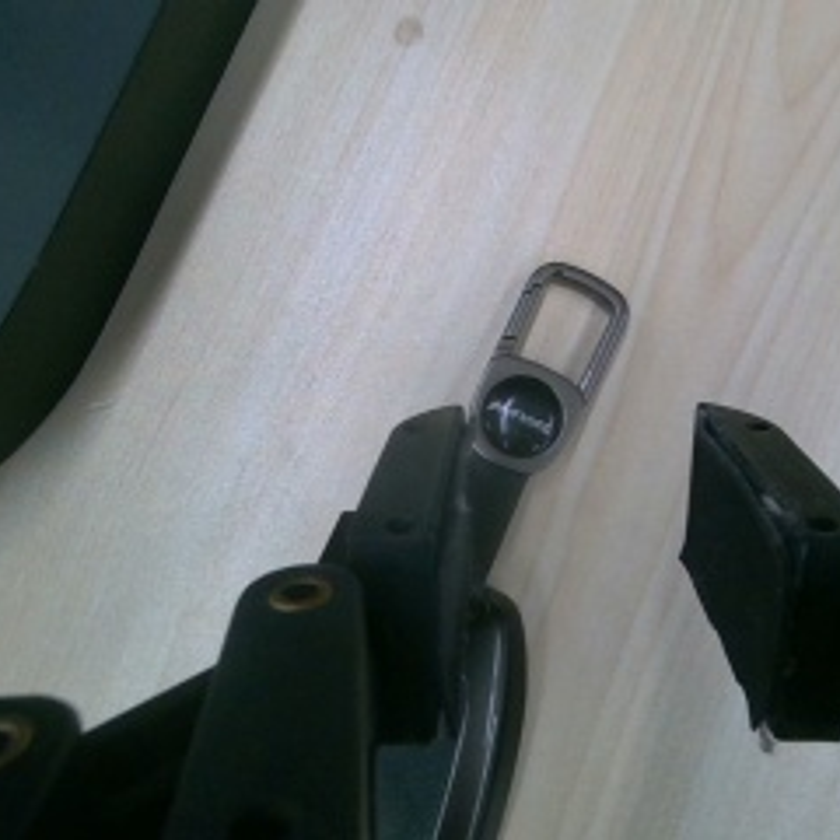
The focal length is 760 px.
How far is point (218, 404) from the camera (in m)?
0.152
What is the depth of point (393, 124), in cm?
15.7
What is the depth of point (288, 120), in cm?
15.6
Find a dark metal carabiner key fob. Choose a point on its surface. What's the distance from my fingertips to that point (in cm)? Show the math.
Where the fingertips would meet: at (572, 470), depth ≈ 11.4 cm
Dark metal carabiner key fob: at (530, 404), depth ≈ 14.8 cm
Ahead = object depth - fingertip depth = 14.8 - 11.4 = 3.4 cm
Right of the fingertips ≈ -0.5 cm
Down from the fingertips ≈ -1.1 cm
Straight-line distance = √(ahead² + right² + down²) = √(3.4² + (-0.5)² + (-1.1)²) = 3.6 cm
